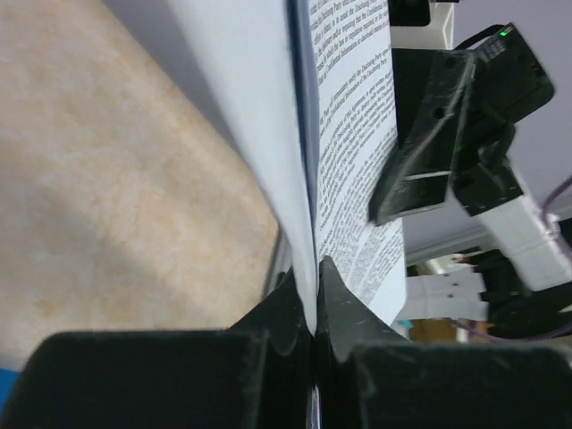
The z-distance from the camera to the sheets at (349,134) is 15.9 cm.
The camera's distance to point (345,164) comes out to 16.6 cm.
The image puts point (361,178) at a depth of 18.5 cm.
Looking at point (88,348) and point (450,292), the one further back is point (450,292).
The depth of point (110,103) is 55.0 cm.
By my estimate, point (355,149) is 16.8 cm from the camera.
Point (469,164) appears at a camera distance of 33.9 cm.
